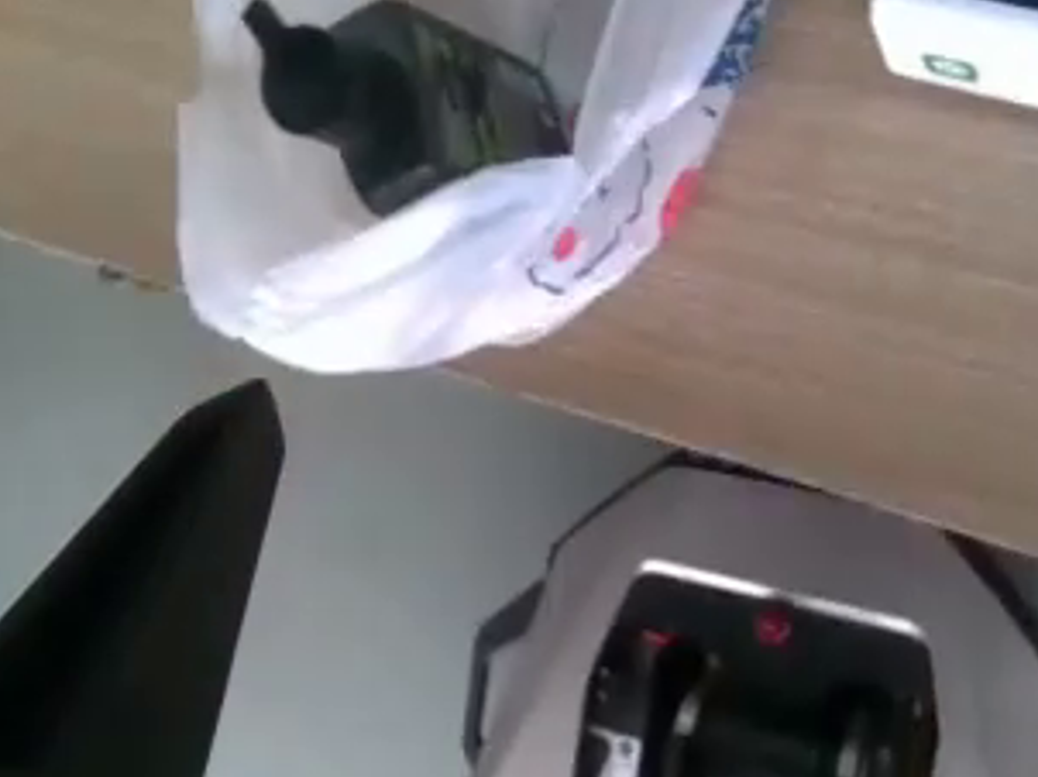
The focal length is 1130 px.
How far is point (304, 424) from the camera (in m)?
1.362
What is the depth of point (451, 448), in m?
1.293
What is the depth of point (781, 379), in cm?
40.4
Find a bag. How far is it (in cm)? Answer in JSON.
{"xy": [355, 280], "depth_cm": 35.3}
